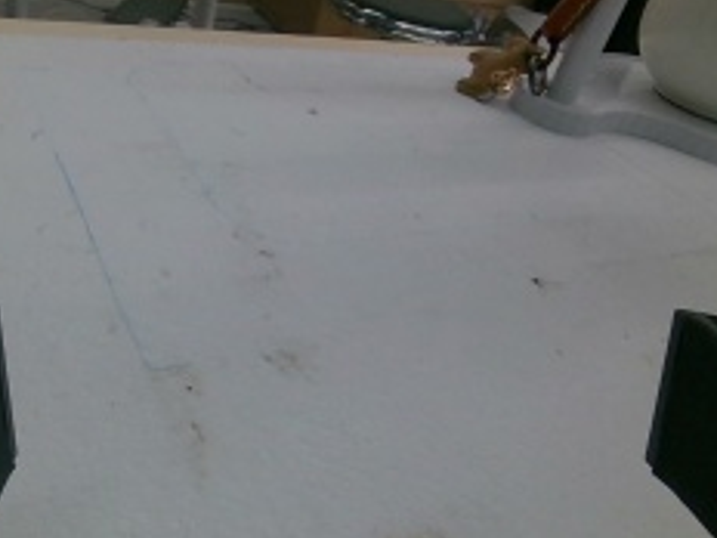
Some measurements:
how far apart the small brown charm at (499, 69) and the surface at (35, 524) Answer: 15.6 inches
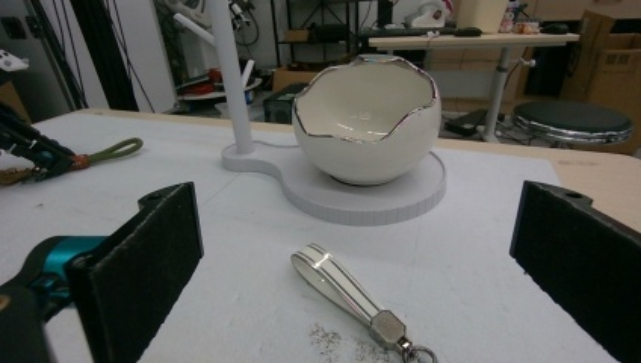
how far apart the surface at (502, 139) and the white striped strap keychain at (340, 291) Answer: 77.4 inches
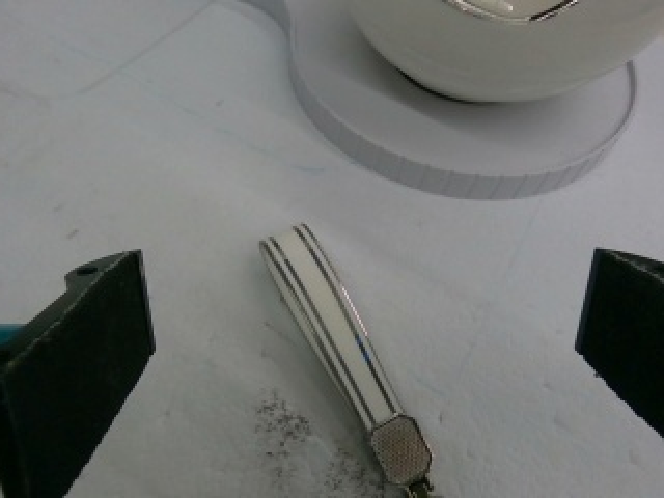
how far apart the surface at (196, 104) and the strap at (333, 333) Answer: 5.2 inches
